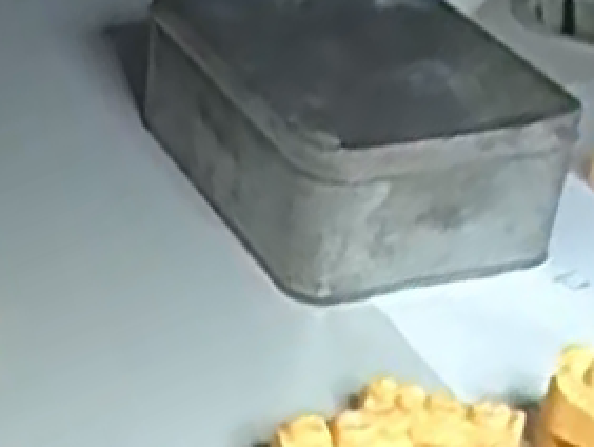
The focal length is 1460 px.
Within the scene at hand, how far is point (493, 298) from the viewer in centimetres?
44.0

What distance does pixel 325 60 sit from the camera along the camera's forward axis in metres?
0.43

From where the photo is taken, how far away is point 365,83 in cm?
42.6

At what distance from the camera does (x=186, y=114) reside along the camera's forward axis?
0.45 metres

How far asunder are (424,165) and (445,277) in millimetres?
43

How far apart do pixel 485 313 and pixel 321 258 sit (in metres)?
0.06

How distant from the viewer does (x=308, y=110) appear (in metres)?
0.41

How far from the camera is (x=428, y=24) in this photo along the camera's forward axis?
465 mm

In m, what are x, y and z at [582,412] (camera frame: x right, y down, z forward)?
(0.068, 0.045, 0.351)

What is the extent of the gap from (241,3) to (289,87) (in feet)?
0.20

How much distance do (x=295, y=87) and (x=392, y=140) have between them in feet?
0.12

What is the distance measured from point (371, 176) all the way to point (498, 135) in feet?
0.13

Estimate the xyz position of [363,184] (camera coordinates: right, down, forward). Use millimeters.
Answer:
(18, -10, 399)

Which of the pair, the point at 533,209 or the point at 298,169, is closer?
the point at 298,169

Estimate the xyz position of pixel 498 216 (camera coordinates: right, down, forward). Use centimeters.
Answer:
(5.8, -0.2, 42.8)

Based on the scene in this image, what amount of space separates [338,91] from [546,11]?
238mm

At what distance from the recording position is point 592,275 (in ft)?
1.47

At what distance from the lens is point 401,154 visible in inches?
15.71

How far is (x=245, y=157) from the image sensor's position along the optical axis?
43.0cm
